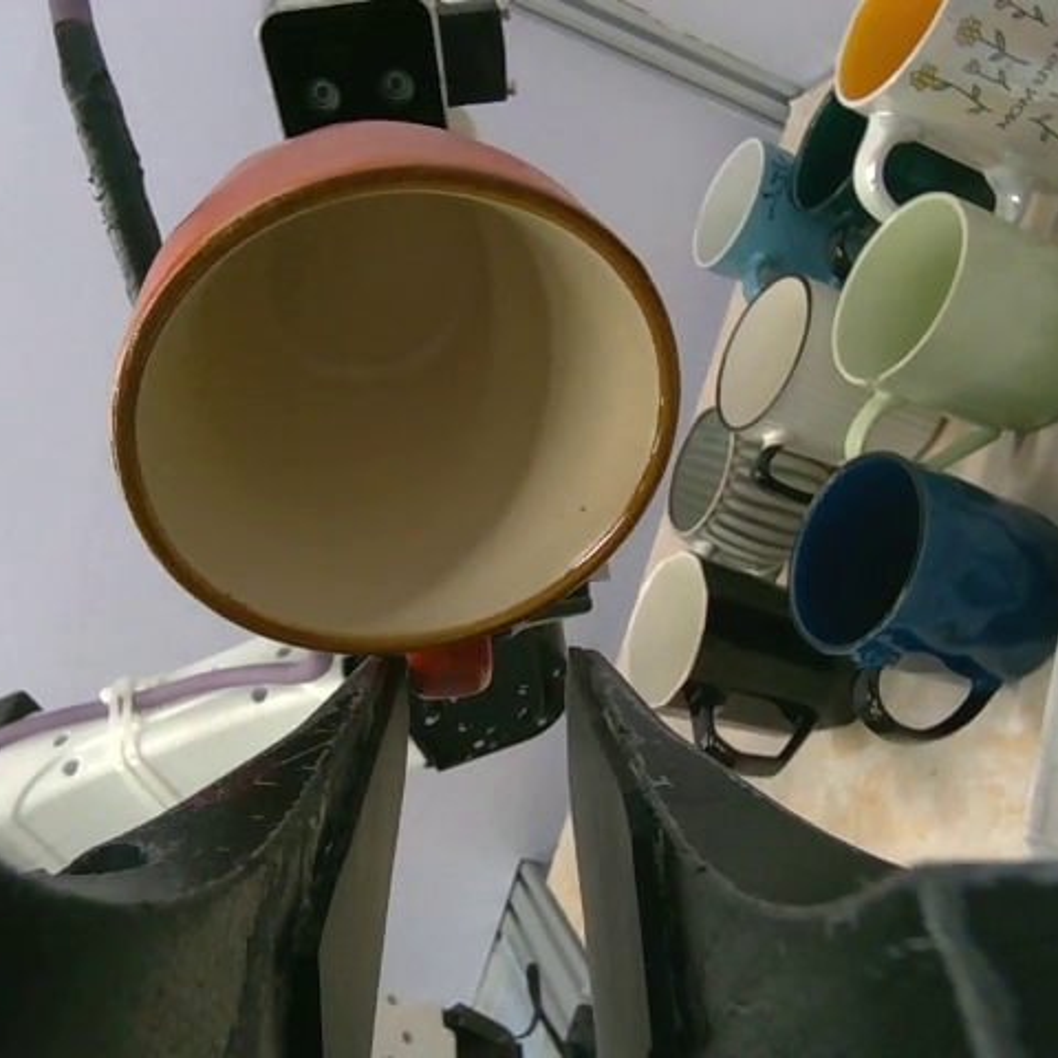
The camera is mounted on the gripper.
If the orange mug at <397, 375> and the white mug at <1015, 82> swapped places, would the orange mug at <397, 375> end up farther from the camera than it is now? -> yes
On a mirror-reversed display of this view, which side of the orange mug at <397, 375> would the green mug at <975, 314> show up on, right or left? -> left
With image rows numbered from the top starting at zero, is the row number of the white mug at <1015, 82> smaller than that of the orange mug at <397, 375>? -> yes
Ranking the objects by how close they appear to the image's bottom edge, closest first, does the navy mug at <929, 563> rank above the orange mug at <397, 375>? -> yes
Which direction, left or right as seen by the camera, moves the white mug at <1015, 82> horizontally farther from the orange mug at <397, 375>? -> right
